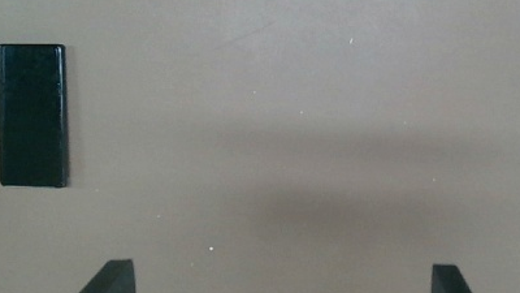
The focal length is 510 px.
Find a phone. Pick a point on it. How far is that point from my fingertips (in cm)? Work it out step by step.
Where the fingertips would meet: at (288, 275), depth ≈ 16.4 cm
Phone: at (30, 69), depth ≈ 53.9 cm
Ahead = object depth - fingertip depth = 53.9 - 16.4 = 37.5 cm
Right of the fingertips ≈ -30.4 cm
Down from the fingertips ≈ -8.4 cm
Distance = sqrt(ahead^2 + right^2 + down^2) = sqrt(37.5^2 + (-30.4)^2 + (-8.4)^2) = 49.0 cm
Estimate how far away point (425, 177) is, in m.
0.551
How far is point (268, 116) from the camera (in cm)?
54.8
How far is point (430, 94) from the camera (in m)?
0.544
